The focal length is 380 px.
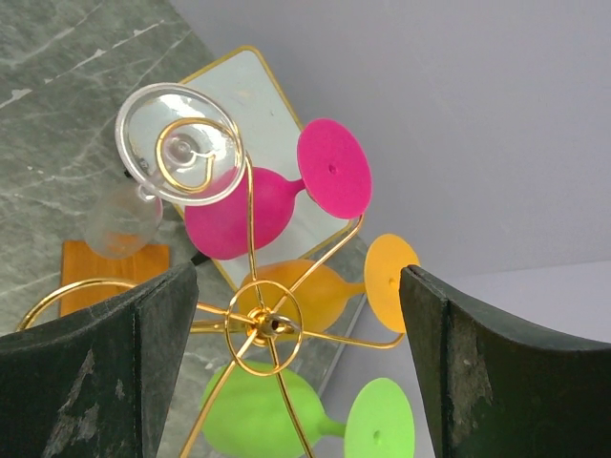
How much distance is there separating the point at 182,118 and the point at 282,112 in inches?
13.12

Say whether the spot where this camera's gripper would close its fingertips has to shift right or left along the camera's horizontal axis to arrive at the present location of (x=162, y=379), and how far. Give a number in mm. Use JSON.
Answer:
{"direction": "left", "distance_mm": 42}

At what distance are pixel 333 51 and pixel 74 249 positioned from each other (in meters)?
0.423

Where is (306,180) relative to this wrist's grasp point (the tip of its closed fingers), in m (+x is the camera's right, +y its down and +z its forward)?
(-0.001, -0.047, 0.100)

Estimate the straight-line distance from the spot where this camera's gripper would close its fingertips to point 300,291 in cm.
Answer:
18.0

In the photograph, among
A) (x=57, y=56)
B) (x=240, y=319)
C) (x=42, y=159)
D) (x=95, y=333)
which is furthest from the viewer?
(x=57, y=56)

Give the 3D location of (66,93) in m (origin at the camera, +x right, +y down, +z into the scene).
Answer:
(-0.314, -0.168, 0.472)

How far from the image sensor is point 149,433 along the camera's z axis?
0.103 metres

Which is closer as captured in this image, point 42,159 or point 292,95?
point 42,159

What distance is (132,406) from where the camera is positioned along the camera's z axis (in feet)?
0.305

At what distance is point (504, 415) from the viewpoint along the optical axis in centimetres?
7.4

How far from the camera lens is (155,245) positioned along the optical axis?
491 mm

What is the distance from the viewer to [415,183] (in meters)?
0.620

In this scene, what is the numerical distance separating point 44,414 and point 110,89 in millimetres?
549

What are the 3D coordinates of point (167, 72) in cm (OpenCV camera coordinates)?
(-22.3, -23.7, 57.3)

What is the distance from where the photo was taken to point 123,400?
88mm

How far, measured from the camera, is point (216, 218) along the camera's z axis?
0.320 m

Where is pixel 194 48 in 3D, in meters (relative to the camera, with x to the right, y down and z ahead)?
(-0.195, -0.293, 0.614)

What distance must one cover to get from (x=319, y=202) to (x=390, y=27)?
1.113ft

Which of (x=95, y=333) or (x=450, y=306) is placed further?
(x=450, y=306)

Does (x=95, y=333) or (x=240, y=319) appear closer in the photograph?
(x=95, y=333)

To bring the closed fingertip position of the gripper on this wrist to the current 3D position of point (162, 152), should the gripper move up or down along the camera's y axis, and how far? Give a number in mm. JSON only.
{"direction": "up", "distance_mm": 57}

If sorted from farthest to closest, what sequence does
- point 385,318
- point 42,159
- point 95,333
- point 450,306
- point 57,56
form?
point 57,56 > point 42,159 > point 385,318 > point 450,306 > point 95,333

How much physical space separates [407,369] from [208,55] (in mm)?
622

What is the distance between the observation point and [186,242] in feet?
1.767

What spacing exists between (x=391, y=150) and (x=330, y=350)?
1.216 feet

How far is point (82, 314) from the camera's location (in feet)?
0.296
